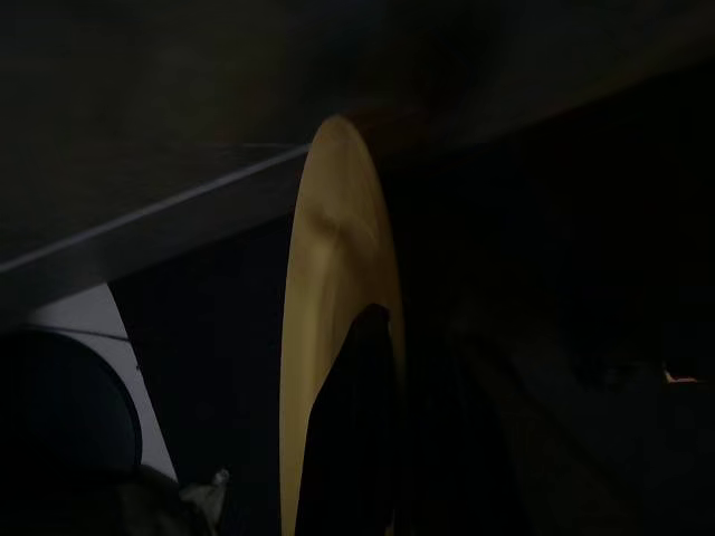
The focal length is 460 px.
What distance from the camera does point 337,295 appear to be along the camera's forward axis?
207mm

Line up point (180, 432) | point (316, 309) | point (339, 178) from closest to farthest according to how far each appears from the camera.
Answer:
point (339, 178)
point (316, 309)
point (180, 432)

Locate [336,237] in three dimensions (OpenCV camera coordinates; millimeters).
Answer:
(-9, -12, 200)

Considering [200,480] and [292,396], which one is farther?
[200,480]

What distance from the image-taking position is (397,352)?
0.280 feet

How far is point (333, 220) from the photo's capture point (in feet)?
0.65

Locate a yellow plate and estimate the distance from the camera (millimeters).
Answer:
(329, 278), 217 millimeters

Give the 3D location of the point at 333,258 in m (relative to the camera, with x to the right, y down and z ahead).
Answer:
(-0.011, -0.003, 0.209)

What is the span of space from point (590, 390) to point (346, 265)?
1.931 feet

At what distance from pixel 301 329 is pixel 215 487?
0.59m

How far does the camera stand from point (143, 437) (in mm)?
809

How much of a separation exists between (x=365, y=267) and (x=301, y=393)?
0.12m

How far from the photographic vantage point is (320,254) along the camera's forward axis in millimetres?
225

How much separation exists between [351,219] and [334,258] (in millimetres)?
35

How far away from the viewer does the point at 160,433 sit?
2.605 feet

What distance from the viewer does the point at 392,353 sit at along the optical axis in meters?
0.09

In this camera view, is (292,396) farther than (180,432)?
No

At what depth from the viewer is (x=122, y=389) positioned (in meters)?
0.80
